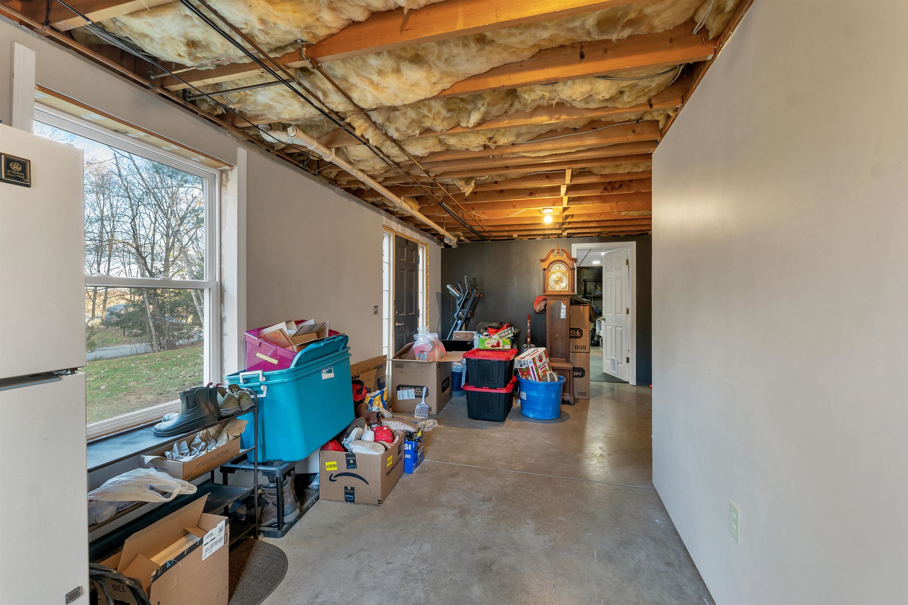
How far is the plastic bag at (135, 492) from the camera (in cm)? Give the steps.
Edge pixels: (87, 519), (195, 485)
True span ~ 44.1 cm
Apparent span = sqrt((195 - 87)**2 + (519 - 485)**2) = 113 px
Focal length ~ 350 px
Depth = focal length * true span / apparent span = 350 * 44.1 / 113 = 136.6 cm
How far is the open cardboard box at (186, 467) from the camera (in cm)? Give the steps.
Edge pixels: (142, 466), (240, 446)
True span ~ 50.2 cm
Apparent span = sqrt((240 - 142)**2 + (466 - 446)**2) = 100 px
Depth = focal length * true span / apparent span = 350 * 50.2 / 100 = 175.7 cm
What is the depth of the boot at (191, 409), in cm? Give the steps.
Edge pixels: (153, 430), (220, 413)
True span ~ 32.8 cm
Apparent span = sqrt((220 - 153)**2 + (430 - 413)**2) = 69 px
Depth = focal length * true span / apparent span = 350 * 32.8 / 69 = 166.4 cm
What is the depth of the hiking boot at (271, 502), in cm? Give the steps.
Edge pixels: (285, 475), (285, 523)
True span ~ 26.7 cm
Apparent span = 523 - 475 = 48 px
Depth = focal length * true span / apparent span = 350 * 26.7 / 48 = 194.7 cm
